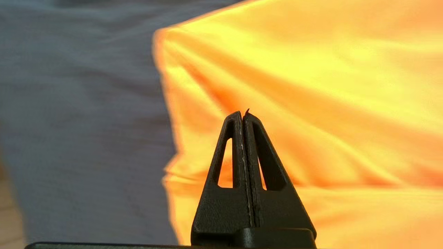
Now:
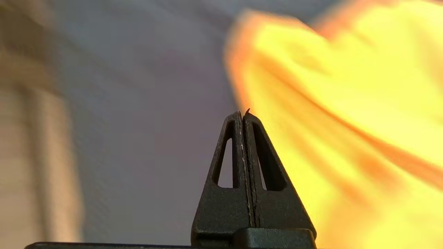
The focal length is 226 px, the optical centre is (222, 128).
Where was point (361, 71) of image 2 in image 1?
[180, 75]
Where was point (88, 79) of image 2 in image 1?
[16, 141]
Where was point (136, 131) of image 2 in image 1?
[52, 168]
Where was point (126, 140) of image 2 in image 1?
[46, 178]
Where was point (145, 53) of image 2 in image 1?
[50, 109]
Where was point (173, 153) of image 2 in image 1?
[79, 177]
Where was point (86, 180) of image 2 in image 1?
[24, 219]
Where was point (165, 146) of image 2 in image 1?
[73, 174]
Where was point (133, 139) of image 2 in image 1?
[51, 175]
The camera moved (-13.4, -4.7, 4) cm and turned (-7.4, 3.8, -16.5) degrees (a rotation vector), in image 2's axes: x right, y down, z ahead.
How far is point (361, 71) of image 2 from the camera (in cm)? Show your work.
Match in image 1: (180, 75)
Lens distortion: small
Without the rotation = (180, 75) rotated by (7.4, -3.8, 16.5) degrees = (184, 30)
Shift in x = 184 − 361 = -177 px
Pixels from centre = 184 − 222 = -38 px
Depth = (focal length × move right − pixels from centre × move ahead) / shift = (226 × (-13.4) − (-38) × 4) / (-177) = (-3028.4 − (-152)) / (-177) = -2876.4 / (-177) = 16.3 cm
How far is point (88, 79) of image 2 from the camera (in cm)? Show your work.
Match in image 1: (16, 141)
Lens distortion: small
Without the rotation = (16, 141) rotated by (7.4, -3.8, 16.5) degrees = (-8, 46)
Shift in x = -8 − 88 = -96 px
Pixels from centre = -8 − 222 = -230 px
Depth = (focal length × move right − pixels from centre × move ahead) / shift = (226 × (-13.4) − (-230) × 4) / (-96) = (-3028.4 − (-920)) / (-96) = -2108.4 / (-96) = 22.0 cm
